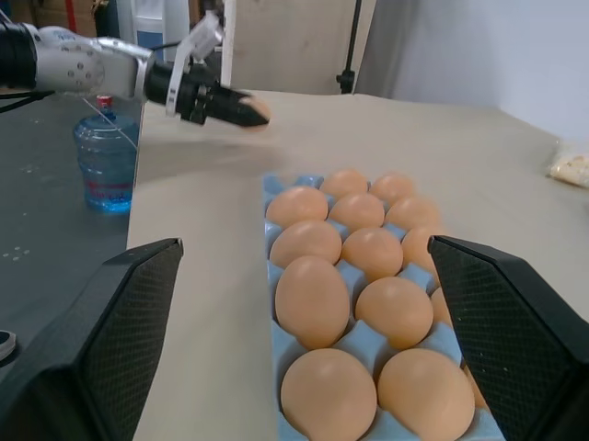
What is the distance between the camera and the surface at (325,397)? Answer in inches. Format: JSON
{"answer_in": 6.1}
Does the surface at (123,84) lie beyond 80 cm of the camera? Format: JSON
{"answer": false}
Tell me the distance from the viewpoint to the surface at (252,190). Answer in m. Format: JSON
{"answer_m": 0.369}
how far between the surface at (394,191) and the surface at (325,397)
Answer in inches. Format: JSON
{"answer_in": 8.3}
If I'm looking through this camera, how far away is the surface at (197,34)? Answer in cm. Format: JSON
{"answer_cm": 38.6}
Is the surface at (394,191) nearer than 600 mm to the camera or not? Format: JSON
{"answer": true}
